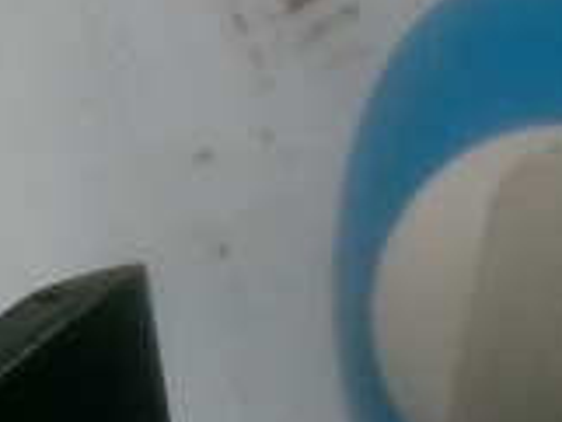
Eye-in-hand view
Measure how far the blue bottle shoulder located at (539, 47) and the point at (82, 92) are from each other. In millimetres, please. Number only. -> 151
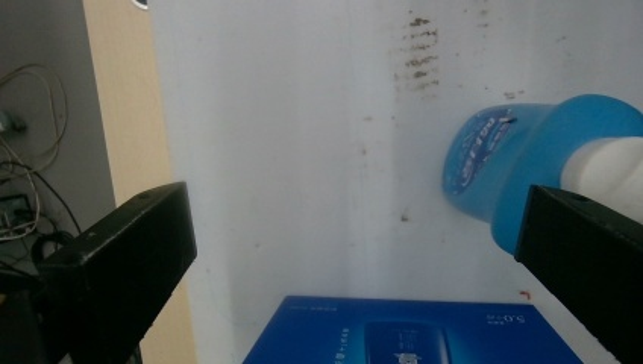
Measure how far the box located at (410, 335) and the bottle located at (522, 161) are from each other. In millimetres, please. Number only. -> 183
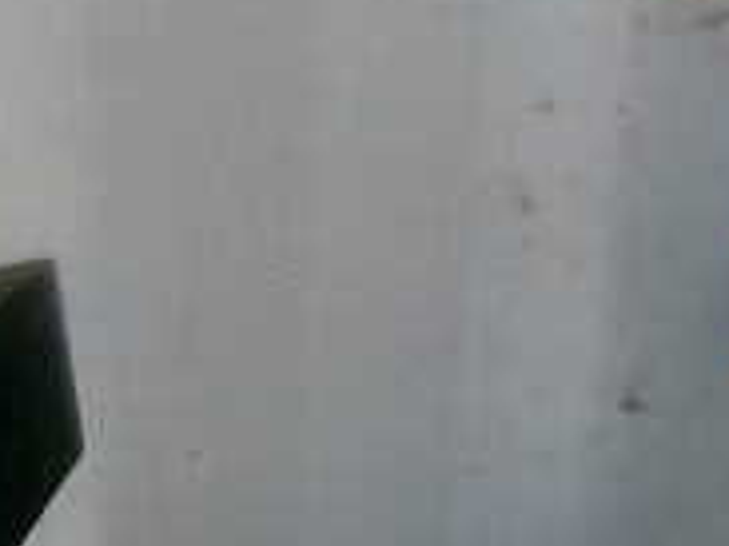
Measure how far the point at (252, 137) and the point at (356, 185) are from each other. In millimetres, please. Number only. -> 38
